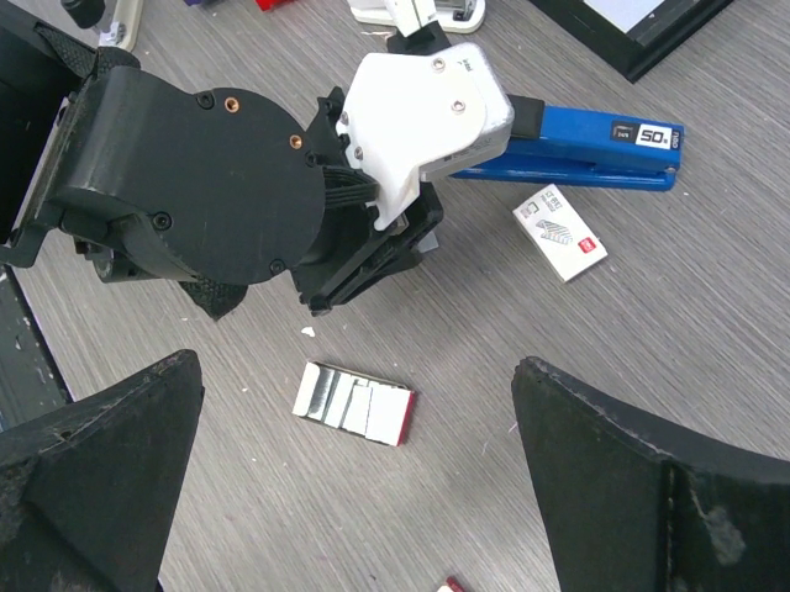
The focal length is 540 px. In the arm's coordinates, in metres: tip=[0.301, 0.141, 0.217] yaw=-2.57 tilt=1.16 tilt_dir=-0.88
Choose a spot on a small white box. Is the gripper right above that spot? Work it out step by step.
Small white box: at (552, 222)
Where the gripper would land: (442, 413)
Gap right in the picture ~ 0.075 m
Gap up in the picture ~ 0.113 m
Picture right, in the arm's axes = (cos(yaw), sin(yaw)) = (cos(-2.57), sin(-2.57)) = (-0.841, -0.541)
Picture up, in the arm's axes = (-sin(yaw), cos(yaw)) = (0.541, -0.841)
Move = gap right * picture right + gap up * picture up = 0.075 * (-0.841, -0.541) + 0.113 * (0.541, -0.841) = (-0.002, -0.136) m
Target = tip + move = (0.301, 0.141) + (-0.002, -0.136) = (0.299, 0.005) m
Distance to move = sqrt((-0.002)**2 + (-0.136)**2) = 0.136 m
Lined up (within 0.02 m)? 0.136 >= 0.02, so no
